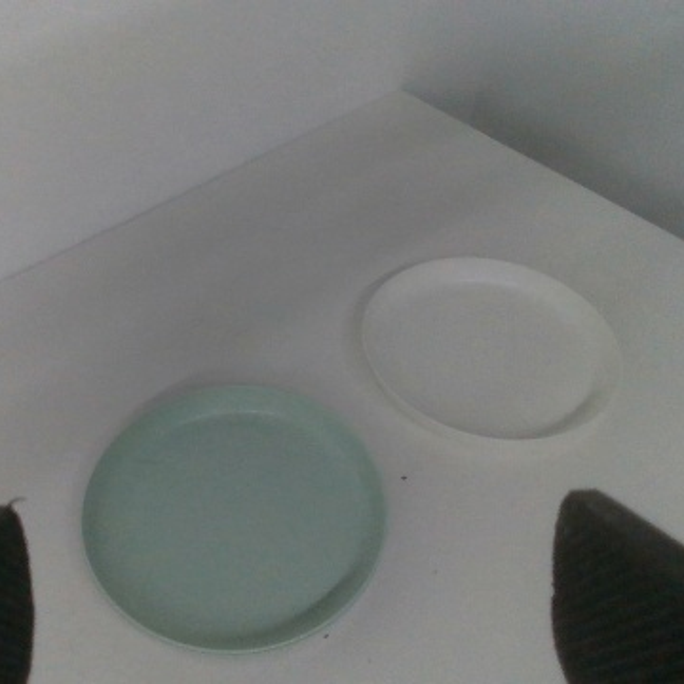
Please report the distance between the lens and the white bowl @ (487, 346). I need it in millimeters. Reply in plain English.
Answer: Along the camera's viewing axis, the white bowl @ (487, 346) is 647 mm out.
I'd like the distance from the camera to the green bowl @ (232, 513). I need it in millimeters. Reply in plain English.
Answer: The green bowl @ (232, 513) is at a depth of 544 mm.
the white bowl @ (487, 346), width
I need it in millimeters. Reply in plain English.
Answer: The true width of the white bowl @ (487, 346) is 187 mm.
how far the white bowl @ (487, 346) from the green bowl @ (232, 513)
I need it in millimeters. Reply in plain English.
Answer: The green bowl @ (232, 513) lies at a distance from the white bowl @ (487, 346) of about 238 mm.
